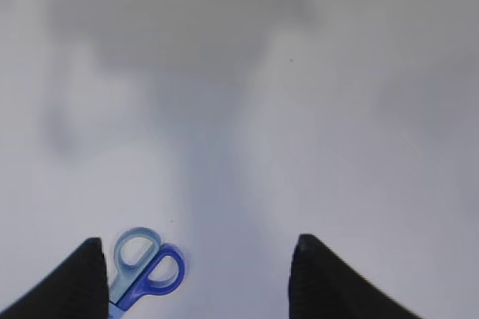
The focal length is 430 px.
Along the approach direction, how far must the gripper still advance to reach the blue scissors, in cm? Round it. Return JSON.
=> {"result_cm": 14}
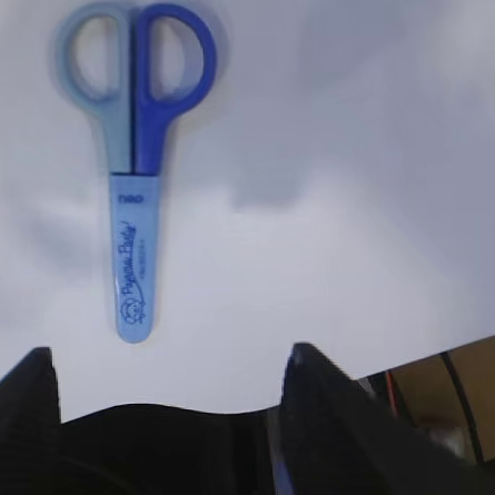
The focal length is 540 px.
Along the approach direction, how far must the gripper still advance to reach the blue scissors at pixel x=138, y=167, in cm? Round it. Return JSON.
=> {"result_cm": 8}
